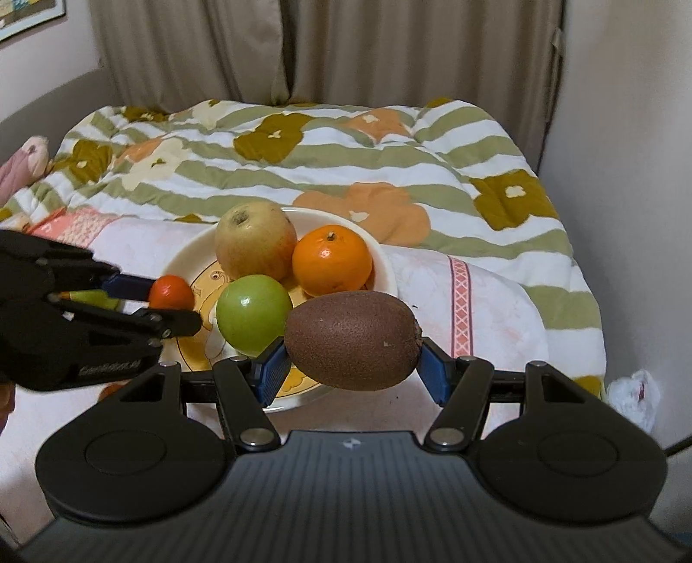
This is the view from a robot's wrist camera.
(1) Would the kiwi lead if the kiwi and the large orange @ <332, 260> got reeled in toward the camera together?
Options: yes | no
Solution: yes
(2) To make the centring error on the plate @ <195, 263> worse, should the camera be rotated left or right?
Options: right | left
Solution: right
